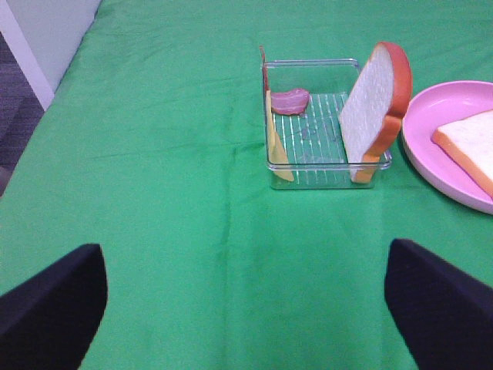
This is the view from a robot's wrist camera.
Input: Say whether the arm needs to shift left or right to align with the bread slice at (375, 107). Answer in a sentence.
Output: The answer is right.
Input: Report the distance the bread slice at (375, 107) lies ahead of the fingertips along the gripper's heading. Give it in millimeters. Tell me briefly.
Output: Approximately 290 mm.
